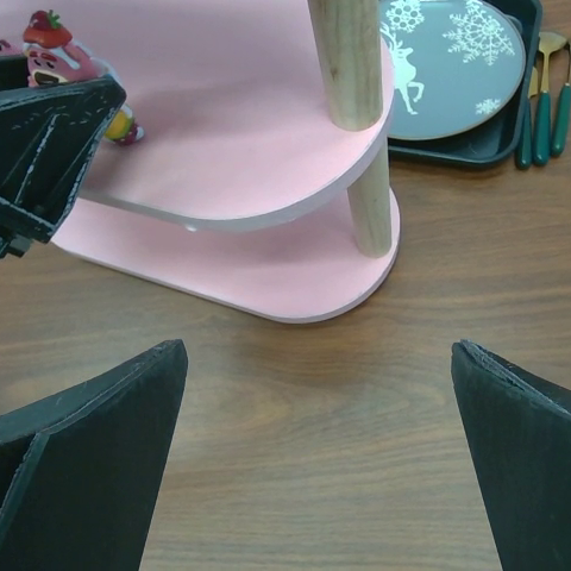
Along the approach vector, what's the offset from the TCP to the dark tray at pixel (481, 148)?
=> 32.2 cm
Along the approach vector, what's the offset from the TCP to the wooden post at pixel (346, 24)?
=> 12.9 cm
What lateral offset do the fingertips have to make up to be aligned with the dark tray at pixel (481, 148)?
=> right by 16.0 cm
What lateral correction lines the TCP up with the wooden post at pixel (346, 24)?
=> right by 1.2 cm
